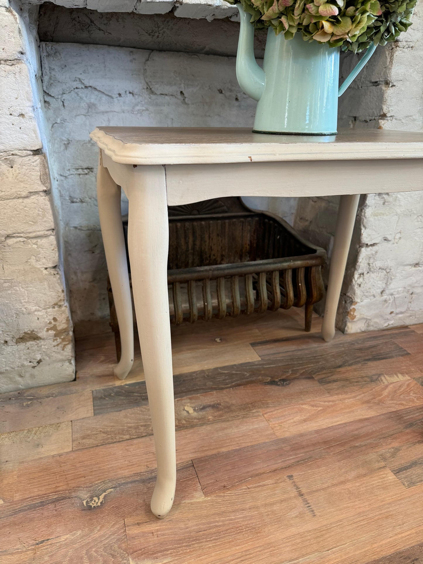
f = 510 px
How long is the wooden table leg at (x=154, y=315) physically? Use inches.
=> 15.4 inches
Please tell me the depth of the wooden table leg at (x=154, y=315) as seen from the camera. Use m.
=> 0.583 meters
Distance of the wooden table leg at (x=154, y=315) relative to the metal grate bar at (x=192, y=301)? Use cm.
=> 33.7 centimeters
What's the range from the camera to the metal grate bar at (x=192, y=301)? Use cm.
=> 91.9 centimeters
